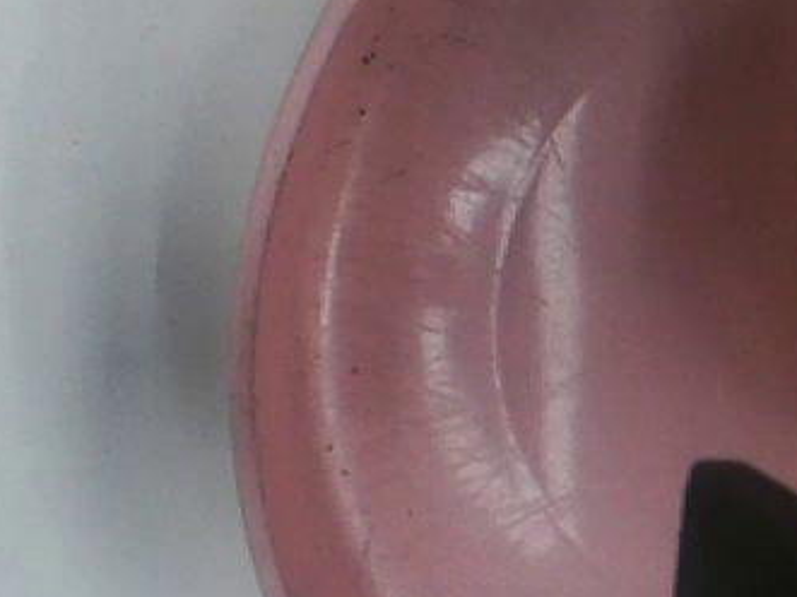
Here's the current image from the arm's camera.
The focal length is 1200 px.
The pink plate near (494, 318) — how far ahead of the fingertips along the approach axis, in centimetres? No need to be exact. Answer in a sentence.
The along-axis distance from the fingertips to the pink plate near (494, 318) works out to 7 centimetres.

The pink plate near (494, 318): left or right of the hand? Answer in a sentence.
With the gripper as reference, the pink plate near (494, 318) sits to the right.

